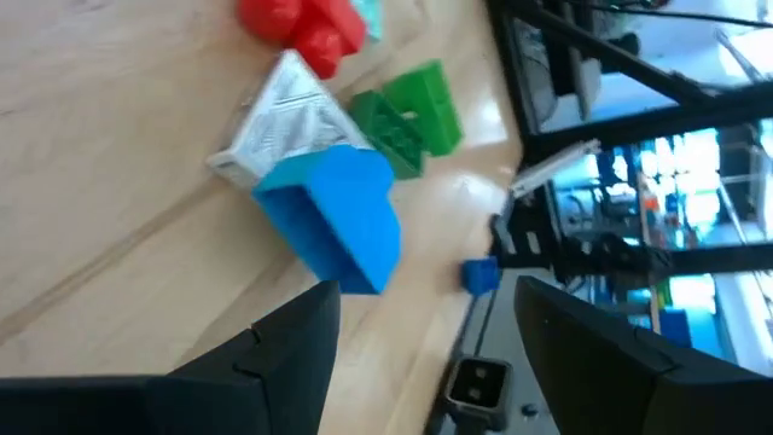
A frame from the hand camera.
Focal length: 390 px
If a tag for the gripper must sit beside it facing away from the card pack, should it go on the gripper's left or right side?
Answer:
right
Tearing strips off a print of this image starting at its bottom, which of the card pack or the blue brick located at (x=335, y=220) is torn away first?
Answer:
the blue brick
